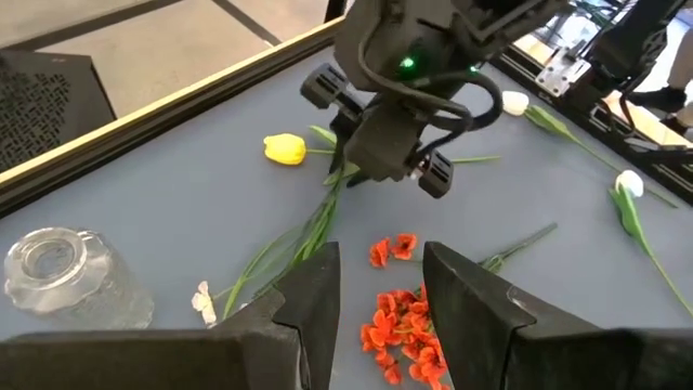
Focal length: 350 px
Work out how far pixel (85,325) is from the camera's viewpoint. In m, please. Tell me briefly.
The z-distance from the camera to pixel (85,325) is 0.217 metres.
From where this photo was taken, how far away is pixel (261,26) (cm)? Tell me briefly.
From the viewpoint of this photo, pixel (261,26) is 190.5 centimetres away.
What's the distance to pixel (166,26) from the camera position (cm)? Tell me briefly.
The z-distance from the camera to pixel (166,26) is 175.7 centimetres.
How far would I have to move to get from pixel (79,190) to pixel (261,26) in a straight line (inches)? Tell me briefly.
Pixel (79,190) and pixel (261,26) sit about 72.0 inches from each other.
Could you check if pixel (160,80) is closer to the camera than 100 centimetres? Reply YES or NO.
NO
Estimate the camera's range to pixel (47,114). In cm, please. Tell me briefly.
The distance between the lens and pixel (47,114) is 68.0 centimetres.
